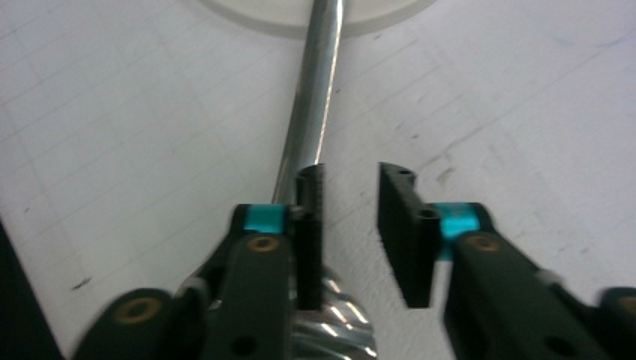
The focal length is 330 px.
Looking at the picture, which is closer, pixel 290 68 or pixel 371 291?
pixel 371 291

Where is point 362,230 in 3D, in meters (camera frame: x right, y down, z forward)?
(0.022, 0.025, 0.162)

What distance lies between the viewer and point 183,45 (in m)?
0.183

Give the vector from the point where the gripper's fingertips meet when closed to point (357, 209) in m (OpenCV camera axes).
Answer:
(0.011, 0.008, 0.052)

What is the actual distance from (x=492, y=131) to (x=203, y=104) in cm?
15.3

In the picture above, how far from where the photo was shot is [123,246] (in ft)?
0.547

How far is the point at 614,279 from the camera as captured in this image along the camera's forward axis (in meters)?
0.152

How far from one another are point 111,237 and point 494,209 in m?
0.195

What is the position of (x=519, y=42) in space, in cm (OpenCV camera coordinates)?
(10.8, -7.3, 17.3)

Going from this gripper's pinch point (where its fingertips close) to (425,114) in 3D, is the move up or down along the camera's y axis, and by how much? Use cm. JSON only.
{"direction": "up", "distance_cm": 4.0}

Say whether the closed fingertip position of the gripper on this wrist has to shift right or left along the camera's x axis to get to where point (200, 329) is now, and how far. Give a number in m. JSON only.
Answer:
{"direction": "left", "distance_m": 0.030}

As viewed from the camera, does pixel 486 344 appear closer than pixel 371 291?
Yes

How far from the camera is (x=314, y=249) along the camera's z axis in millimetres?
76

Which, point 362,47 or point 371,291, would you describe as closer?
point 371,291

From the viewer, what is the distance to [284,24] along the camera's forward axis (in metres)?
0.170

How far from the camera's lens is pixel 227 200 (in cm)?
16.8

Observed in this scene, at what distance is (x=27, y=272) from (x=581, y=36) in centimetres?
31.5

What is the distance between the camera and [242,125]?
174 mm

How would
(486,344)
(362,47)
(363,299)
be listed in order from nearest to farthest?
(486,344), (363,299), (362,47)

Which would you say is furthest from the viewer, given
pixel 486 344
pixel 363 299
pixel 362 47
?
pixel 362 47

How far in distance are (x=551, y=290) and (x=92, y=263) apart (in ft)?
0.633

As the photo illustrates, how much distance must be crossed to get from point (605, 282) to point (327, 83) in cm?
16.5

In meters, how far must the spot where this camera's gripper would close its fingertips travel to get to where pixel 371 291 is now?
0.068

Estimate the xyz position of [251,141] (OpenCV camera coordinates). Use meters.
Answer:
(-0.035, -0.020, 0.172)

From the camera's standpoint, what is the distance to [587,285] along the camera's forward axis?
0.500 ft

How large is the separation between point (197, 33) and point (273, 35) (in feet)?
0.145

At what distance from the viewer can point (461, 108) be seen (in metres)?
0.169
